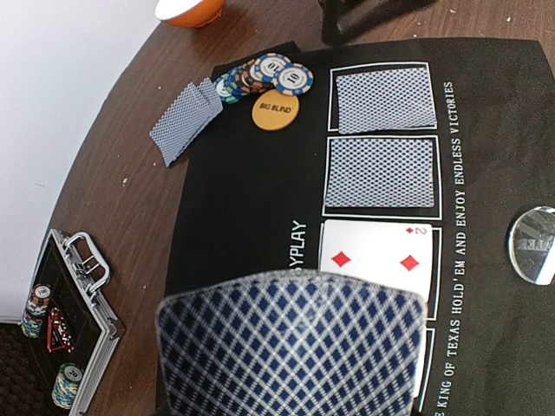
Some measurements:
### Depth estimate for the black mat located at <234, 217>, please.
10.3 in

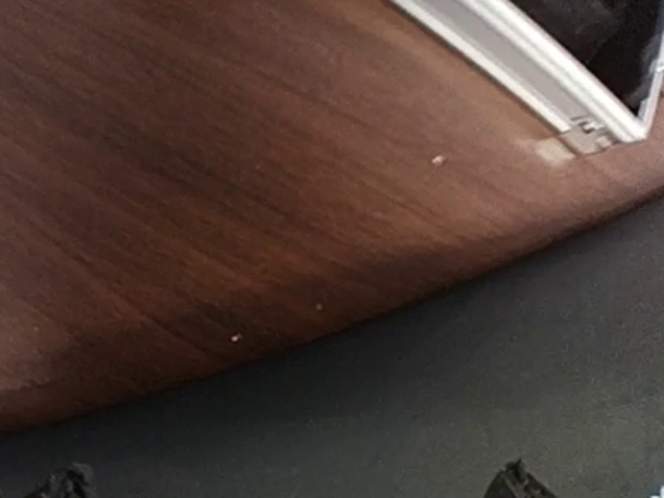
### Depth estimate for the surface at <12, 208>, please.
5.5 in

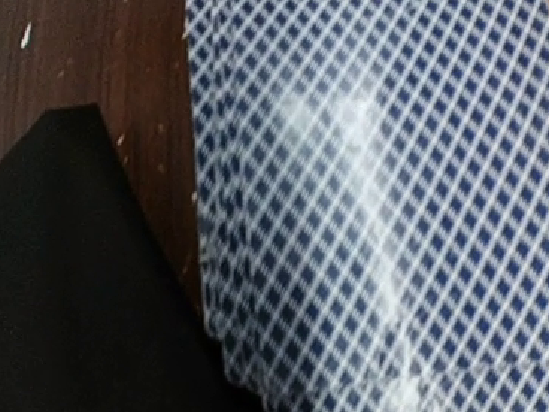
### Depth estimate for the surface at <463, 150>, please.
3.2 in

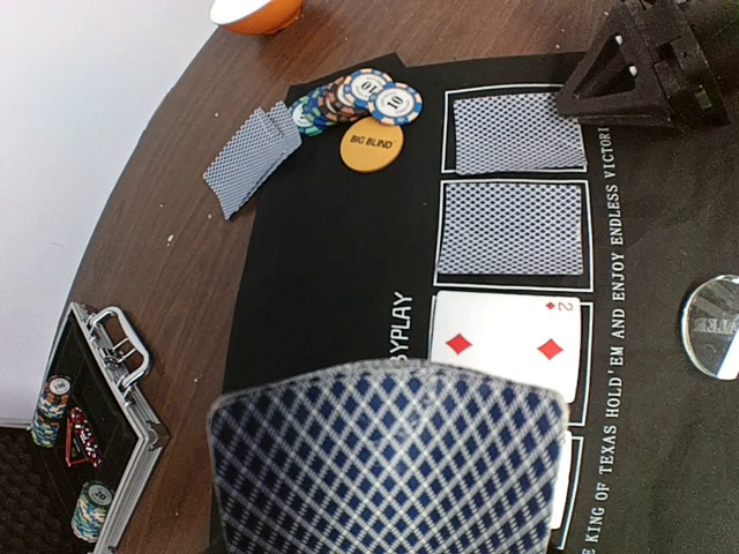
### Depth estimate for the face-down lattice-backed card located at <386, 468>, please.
2.2 in

